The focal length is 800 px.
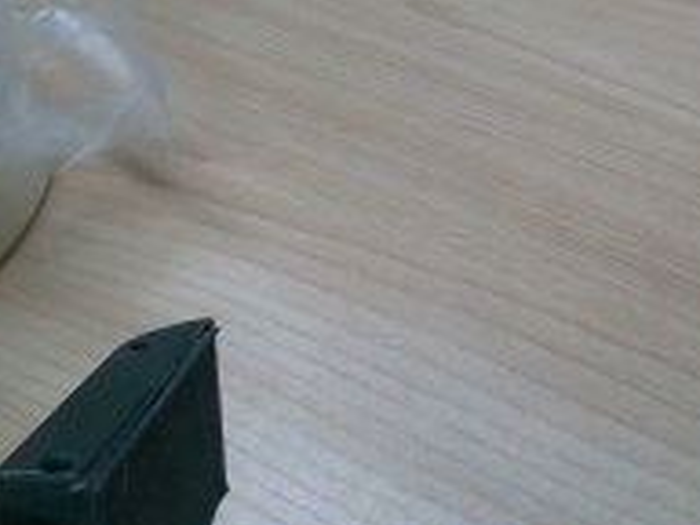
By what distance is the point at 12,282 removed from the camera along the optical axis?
0.217 meters

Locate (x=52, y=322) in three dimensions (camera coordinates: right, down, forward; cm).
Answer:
(-7.4, 1.6, 20.6)

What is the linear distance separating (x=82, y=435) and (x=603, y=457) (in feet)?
0.398

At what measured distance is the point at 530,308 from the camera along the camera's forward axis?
18.8 centimetres

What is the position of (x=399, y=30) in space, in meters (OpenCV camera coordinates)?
(0.017, -0.075, 0.263)

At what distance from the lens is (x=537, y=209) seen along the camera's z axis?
8.15 inches

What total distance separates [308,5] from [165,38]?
0.049 m

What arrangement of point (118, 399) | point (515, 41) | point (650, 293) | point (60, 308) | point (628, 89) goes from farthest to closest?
point (515, 41) > point (628, 89) > point (60, 308) > point (650, 293) > point (118, 399)

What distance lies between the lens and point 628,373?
17.3 centimetres

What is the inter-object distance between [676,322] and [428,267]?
0.201ft

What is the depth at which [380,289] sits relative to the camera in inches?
7.78

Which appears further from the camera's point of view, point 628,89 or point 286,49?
point 286,49

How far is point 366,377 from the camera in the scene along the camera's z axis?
18.3 cm

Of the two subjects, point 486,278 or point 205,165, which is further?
point 205,165

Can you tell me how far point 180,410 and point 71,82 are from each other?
14.3cm

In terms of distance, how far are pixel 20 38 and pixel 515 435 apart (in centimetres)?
14.5

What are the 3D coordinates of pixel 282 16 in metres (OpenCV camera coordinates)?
(-0.022, -0.083, 0.277)

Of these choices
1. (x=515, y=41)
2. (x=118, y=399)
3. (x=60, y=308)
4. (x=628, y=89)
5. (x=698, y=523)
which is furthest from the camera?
(x=515, y=41)

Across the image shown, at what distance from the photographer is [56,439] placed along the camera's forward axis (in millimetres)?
72

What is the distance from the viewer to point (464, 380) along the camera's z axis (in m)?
0.178

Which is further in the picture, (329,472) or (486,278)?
(486,278)

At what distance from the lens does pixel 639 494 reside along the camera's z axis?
0.155m
